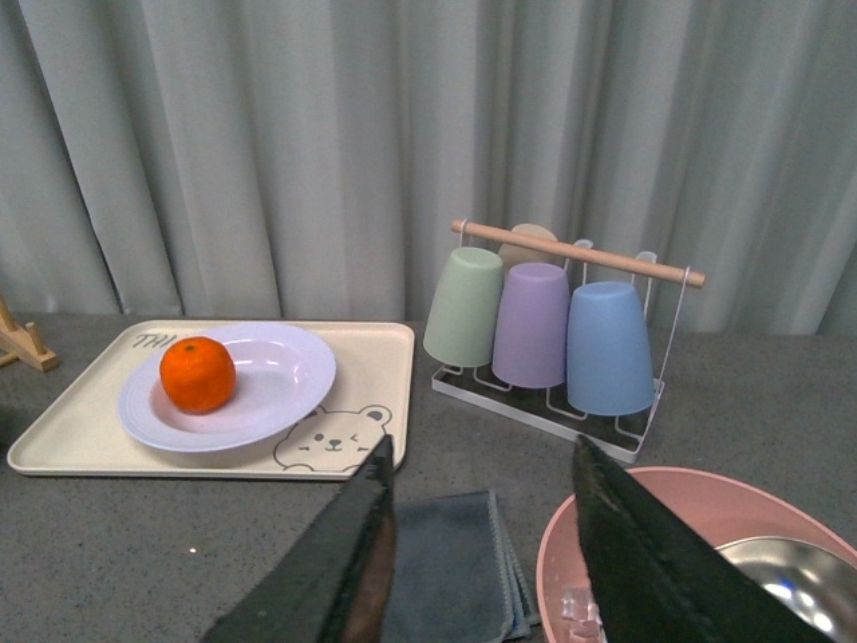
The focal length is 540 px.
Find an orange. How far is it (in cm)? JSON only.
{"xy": [197, 369], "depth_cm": 53.4}
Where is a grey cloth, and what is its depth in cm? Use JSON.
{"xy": [459, 583], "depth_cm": 39.0}
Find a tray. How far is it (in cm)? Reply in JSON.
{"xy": [78, 438], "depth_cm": 53.8}
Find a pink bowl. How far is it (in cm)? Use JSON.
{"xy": [727, 509], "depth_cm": 36.2}
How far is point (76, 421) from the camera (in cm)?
56.3
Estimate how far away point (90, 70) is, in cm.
58.2
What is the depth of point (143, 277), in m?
0.724
